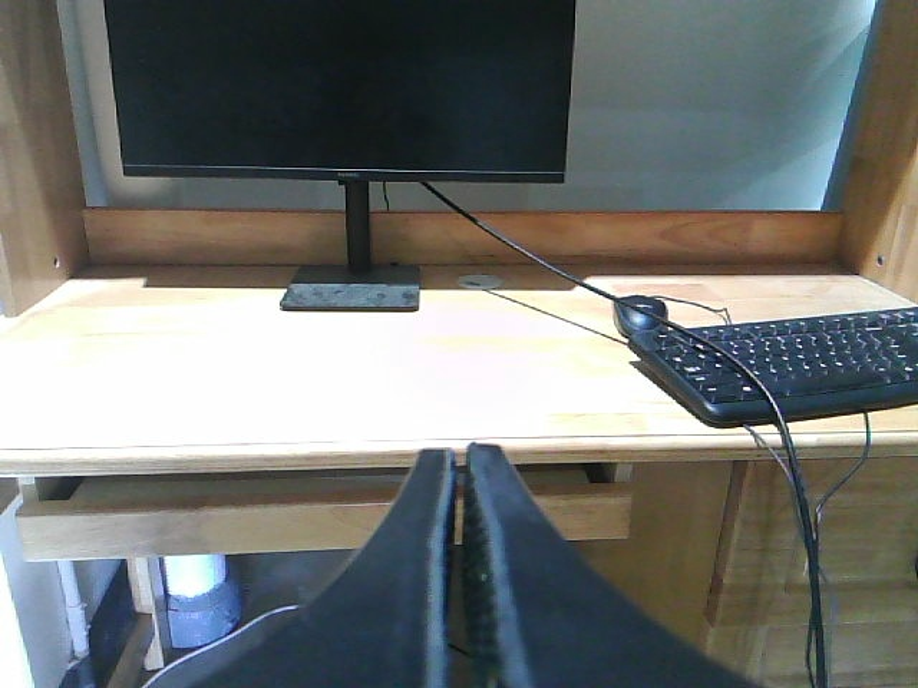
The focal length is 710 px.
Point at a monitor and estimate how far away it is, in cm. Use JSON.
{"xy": [344, 85], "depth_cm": 84.5}
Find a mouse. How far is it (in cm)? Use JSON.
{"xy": [640, 314], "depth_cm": 83.9}
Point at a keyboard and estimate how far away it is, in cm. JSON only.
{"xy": [803, 359], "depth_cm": 72.3}
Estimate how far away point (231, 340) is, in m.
0.788
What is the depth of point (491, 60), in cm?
84.5
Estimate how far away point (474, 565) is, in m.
0.101
